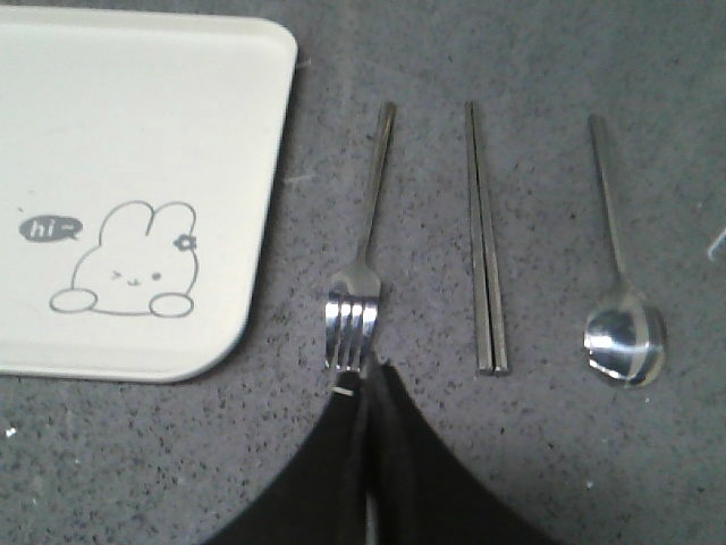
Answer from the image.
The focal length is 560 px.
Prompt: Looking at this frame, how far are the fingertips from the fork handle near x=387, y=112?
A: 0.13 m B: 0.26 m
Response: B: 0.26 m

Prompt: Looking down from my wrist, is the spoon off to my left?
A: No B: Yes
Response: A: No

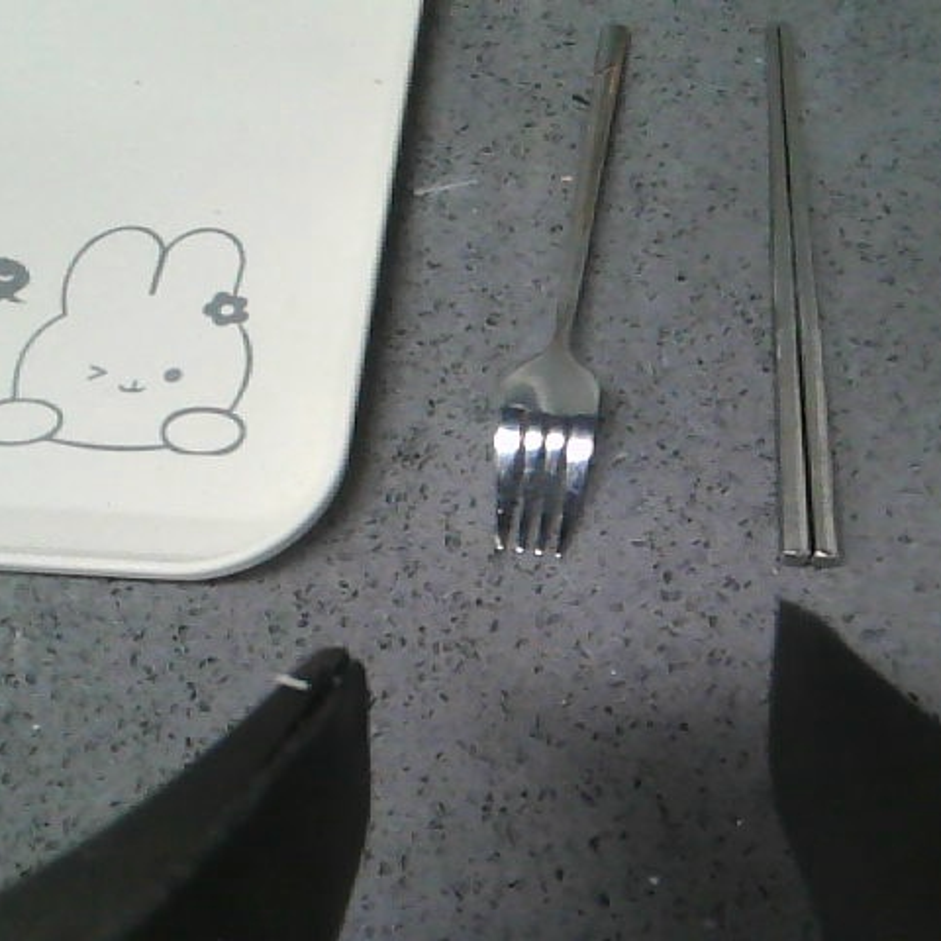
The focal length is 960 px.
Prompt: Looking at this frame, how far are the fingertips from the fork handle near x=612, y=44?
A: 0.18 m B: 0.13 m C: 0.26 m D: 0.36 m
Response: C: 0.26 m

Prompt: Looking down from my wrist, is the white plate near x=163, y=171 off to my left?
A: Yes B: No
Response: A: Yes

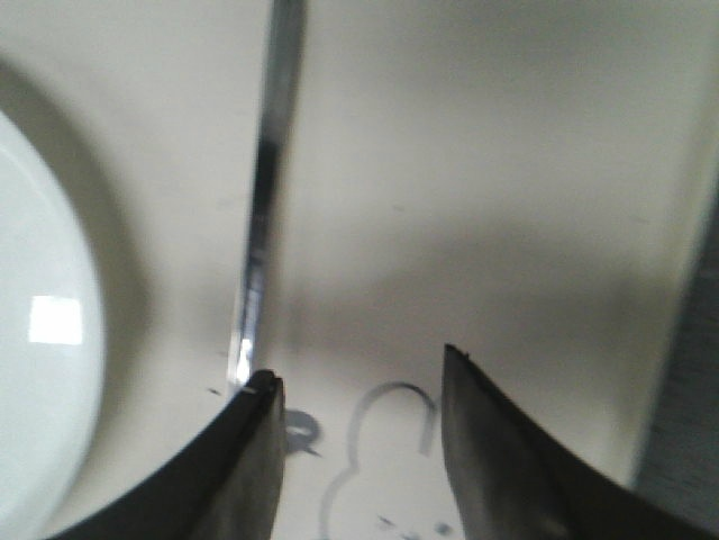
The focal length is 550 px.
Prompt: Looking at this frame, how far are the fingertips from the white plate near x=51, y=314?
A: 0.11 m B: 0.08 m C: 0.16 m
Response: A: 0.11 m

